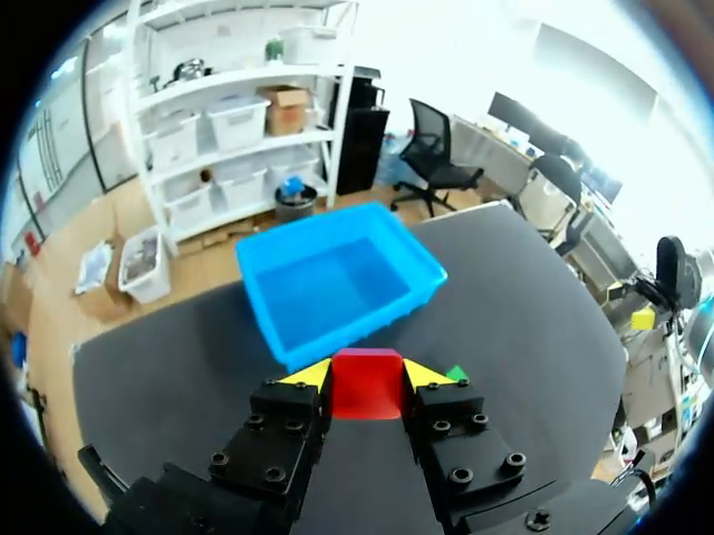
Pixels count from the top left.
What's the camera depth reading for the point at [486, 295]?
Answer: 38.4 centimeters
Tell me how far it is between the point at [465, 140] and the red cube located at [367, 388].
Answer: 303.8 centimeters
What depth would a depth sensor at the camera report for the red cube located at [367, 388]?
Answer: 10.1 centimeters
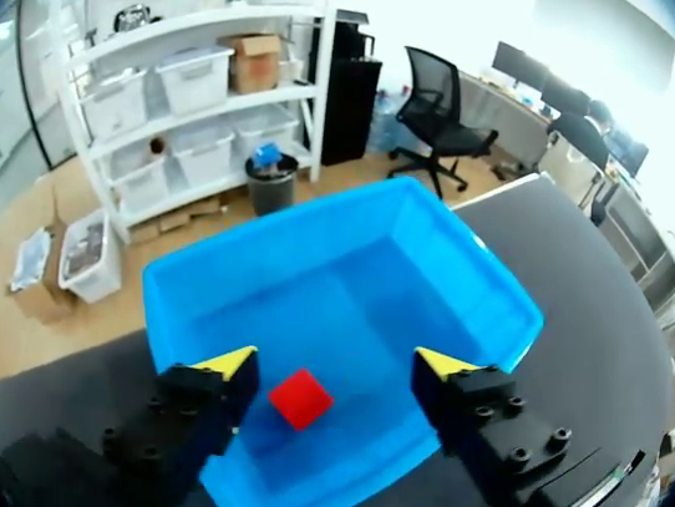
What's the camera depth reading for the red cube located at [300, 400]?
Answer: 13.8 centimeters
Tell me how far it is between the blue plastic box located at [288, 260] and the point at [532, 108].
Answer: 249.5 centimeters
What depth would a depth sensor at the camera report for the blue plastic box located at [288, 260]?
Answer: 20.4 centimeters
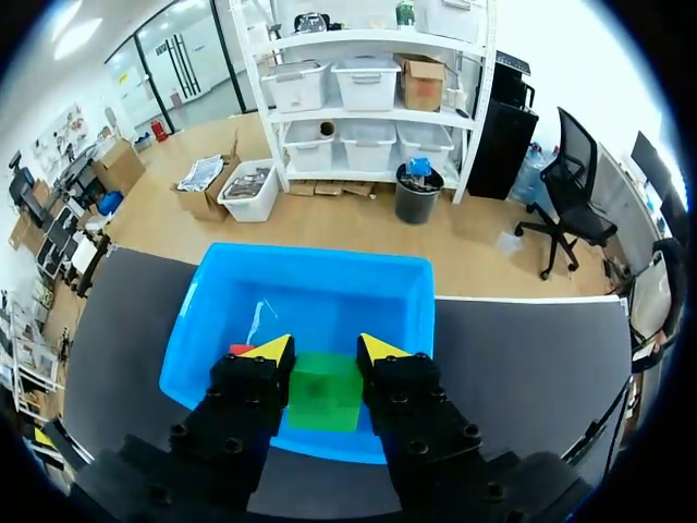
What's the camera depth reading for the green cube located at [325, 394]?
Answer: 9.4 centimeters
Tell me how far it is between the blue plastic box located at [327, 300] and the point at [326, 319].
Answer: 2.2 centimeters
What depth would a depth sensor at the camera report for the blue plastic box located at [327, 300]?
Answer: 24.8 centimeters
